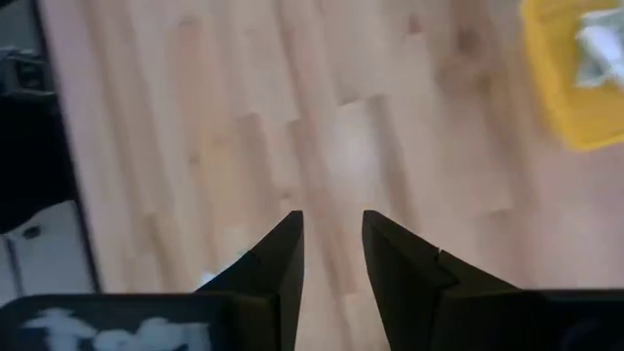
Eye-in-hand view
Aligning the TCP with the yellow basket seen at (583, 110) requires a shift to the right.
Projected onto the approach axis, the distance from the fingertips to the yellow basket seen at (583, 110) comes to 0.16 metres.
